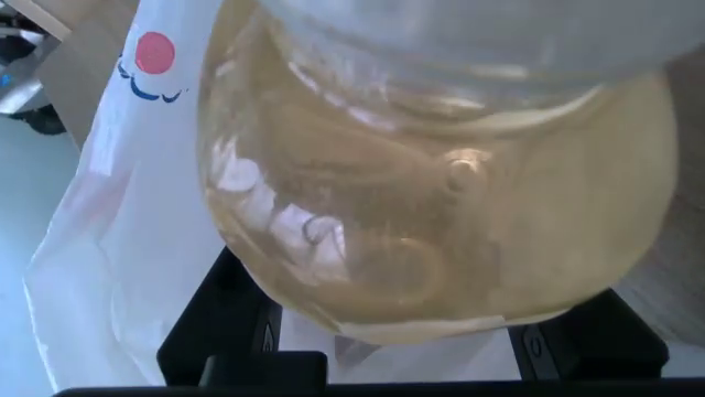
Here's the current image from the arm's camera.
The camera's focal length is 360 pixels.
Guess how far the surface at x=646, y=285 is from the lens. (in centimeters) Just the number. 19.0
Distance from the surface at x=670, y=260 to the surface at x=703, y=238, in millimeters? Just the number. 21
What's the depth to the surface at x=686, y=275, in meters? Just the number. 0.187
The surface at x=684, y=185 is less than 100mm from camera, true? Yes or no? no
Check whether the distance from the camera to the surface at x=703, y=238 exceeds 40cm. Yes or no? no
